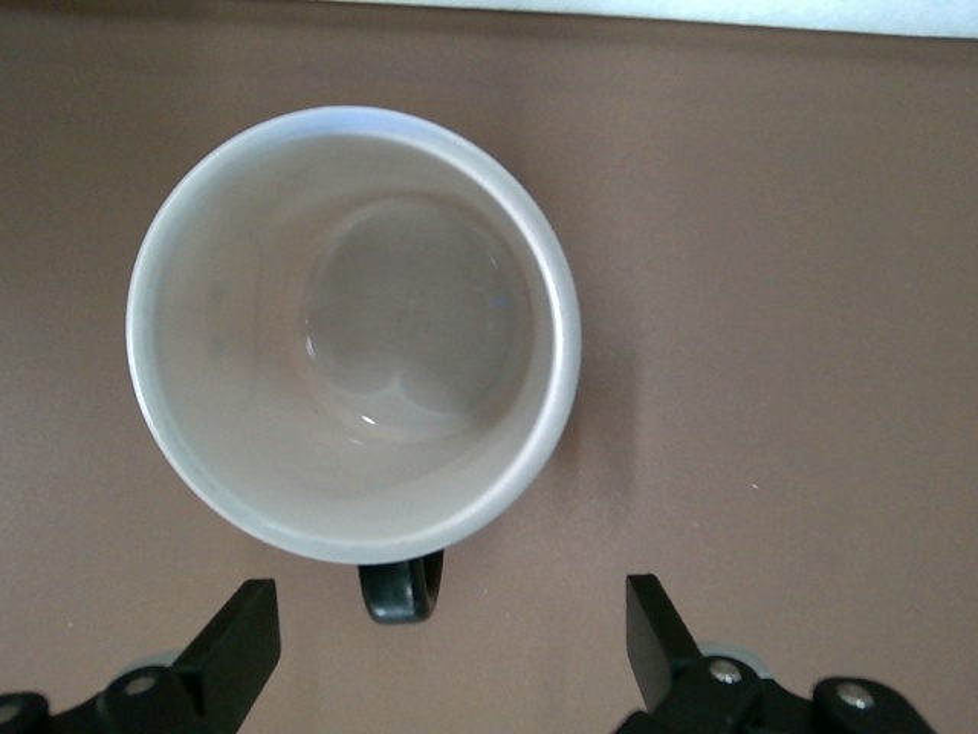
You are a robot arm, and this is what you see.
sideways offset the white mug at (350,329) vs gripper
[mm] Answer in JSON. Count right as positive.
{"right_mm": -38}
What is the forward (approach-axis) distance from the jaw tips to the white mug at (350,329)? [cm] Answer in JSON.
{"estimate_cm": 5.2}
